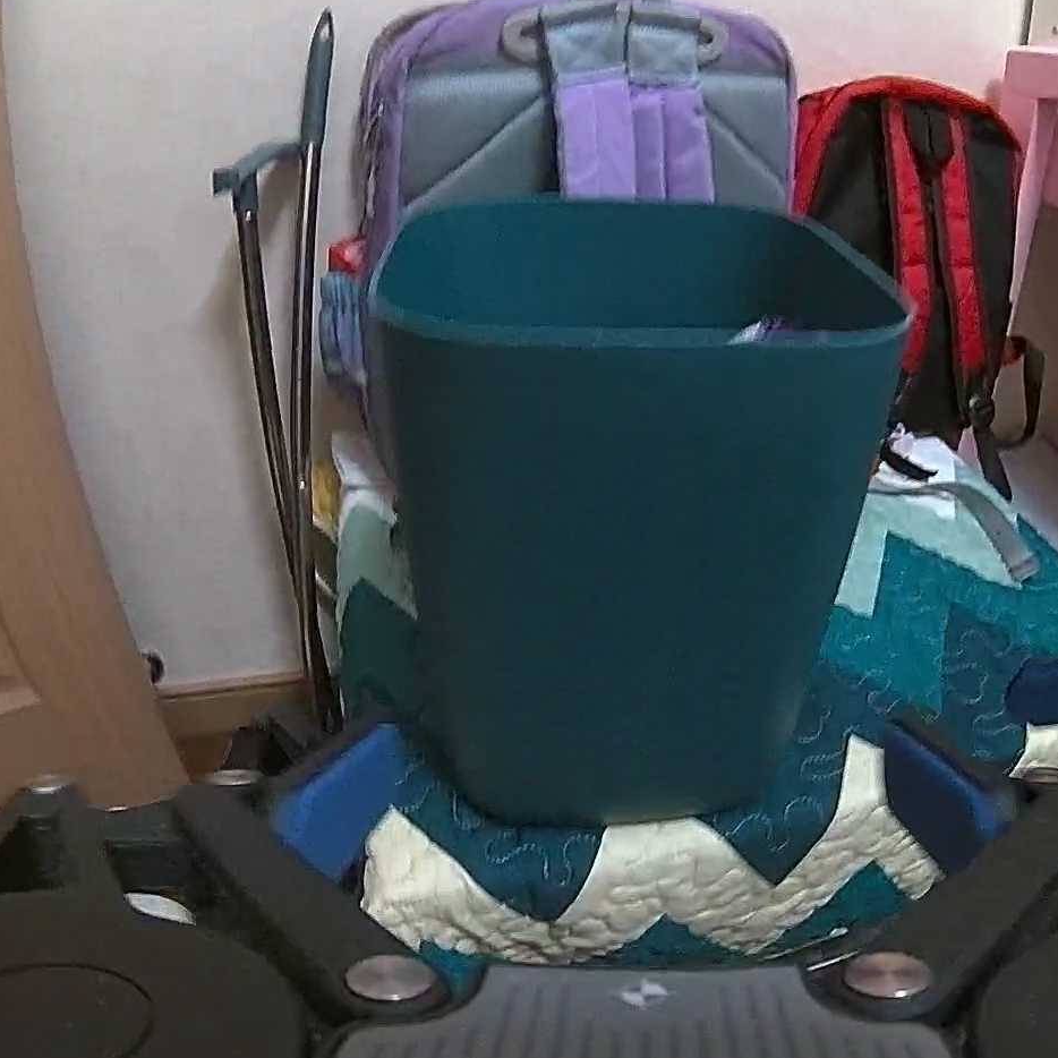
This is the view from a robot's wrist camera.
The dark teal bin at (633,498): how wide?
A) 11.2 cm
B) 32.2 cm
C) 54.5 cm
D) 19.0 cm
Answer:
D
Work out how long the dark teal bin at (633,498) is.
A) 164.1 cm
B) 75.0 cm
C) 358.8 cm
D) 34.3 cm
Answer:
D
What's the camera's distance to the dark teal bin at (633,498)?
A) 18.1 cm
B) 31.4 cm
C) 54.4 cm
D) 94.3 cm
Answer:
B
